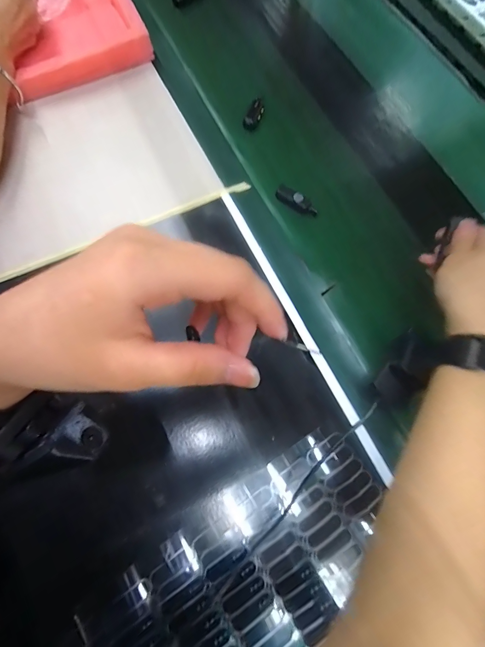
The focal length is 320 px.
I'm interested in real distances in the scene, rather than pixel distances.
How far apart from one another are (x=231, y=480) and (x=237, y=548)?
52 millimetres

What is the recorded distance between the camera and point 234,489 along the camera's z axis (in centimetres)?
28.9

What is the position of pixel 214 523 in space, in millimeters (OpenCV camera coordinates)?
(-24, 173, 279)

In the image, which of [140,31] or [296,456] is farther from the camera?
[140,31]

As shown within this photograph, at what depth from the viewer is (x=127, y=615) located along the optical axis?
25.5cm

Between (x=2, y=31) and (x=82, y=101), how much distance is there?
0.100 m

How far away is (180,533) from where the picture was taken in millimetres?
276

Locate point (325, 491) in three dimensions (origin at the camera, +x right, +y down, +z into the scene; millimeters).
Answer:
(74, 151, 291)

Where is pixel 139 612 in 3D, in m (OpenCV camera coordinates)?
(-0.082, 0.230, 0.257)

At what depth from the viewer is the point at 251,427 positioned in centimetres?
31.1

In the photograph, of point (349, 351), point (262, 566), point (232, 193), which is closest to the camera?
point (262, 566)

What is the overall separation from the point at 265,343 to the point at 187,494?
0.156m

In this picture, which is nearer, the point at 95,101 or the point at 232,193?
the point at 232,193

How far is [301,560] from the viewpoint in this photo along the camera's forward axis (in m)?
0.270

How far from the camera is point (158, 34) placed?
49.2cm

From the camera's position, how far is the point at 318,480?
293mm

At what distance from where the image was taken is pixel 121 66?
0.455 metres

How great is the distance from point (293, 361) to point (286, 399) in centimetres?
3.9

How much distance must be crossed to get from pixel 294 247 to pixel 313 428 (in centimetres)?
20.9

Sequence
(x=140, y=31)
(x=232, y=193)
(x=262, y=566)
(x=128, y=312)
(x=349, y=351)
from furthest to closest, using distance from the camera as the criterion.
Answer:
(x=140, y=31) → (x=232, y=193) → (x=349, y=351) → (x=262, y=566) → (x=128, y=312)

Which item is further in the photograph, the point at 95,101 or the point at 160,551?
the point at 95,101

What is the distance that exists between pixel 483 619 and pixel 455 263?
0.220 m

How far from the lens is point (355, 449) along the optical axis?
0.299 metres
